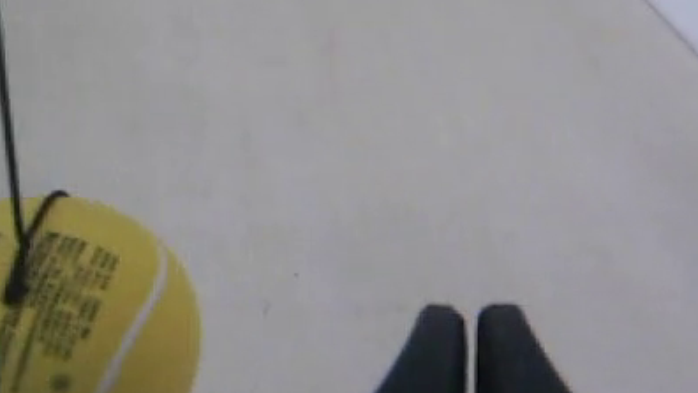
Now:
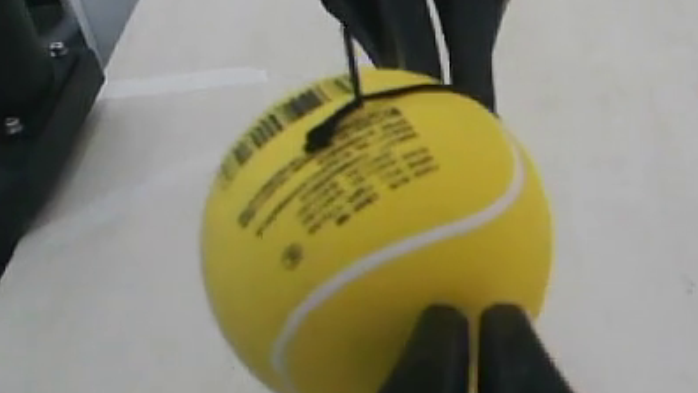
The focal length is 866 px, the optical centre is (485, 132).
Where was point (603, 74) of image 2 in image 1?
[196, 97]
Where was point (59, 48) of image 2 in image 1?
out of view
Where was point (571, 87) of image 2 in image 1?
[162, 109]
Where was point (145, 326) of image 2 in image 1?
out of view
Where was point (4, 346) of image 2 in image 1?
out of view
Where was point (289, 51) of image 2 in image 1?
out of view
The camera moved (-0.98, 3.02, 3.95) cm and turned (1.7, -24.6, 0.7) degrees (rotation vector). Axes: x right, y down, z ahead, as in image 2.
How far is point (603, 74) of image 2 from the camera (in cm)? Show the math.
In image 1: (196, 97)
Lens distortion: small
Corrected for the turn = (196, 97) rotated by (-1.7, 24.6, -0.7) degrees = (578, 125)
Shift in y = 125 − 74 = 51 px
Pixels from centre = 125 − 132 = -7 px
Depth = (focal length × move down − pixels from centre × move ahead) / shift = (866 × 3.02 − (-7) × 3.95) / 51 = (2615.32 − (-27.65)) / 51 = 2642.97 / 51 = 51.8 cm
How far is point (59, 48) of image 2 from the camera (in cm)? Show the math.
In image 1: out of view, so can't triangulate
Estimated depth ≈ 48.7 cm
